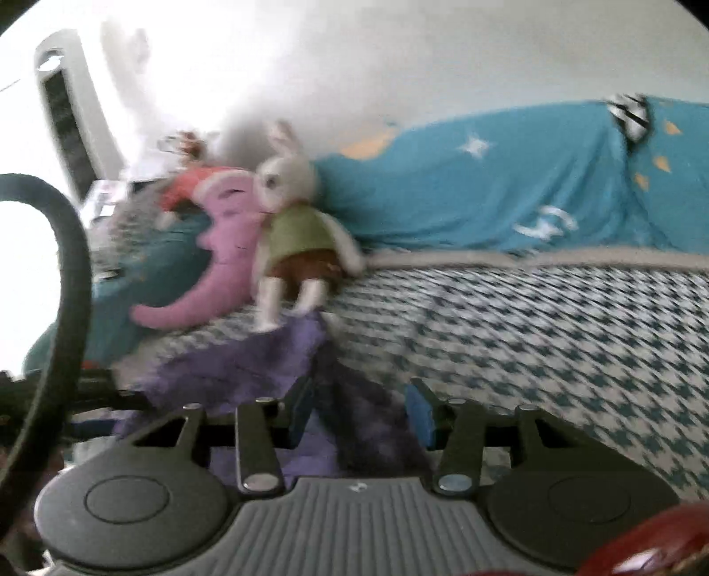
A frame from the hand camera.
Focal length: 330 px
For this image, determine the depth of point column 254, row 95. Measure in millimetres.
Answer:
632
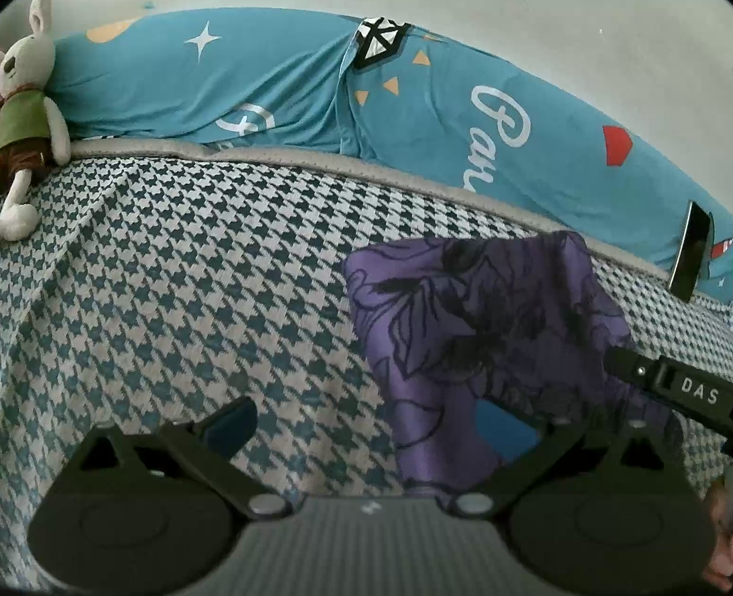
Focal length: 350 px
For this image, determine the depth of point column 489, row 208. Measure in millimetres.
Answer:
388
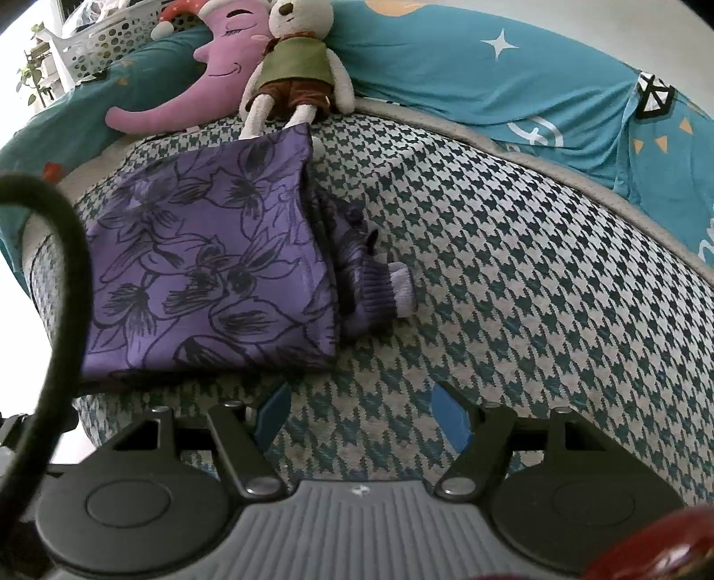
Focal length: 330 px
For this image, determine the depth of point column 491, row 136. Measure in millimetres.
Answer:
372
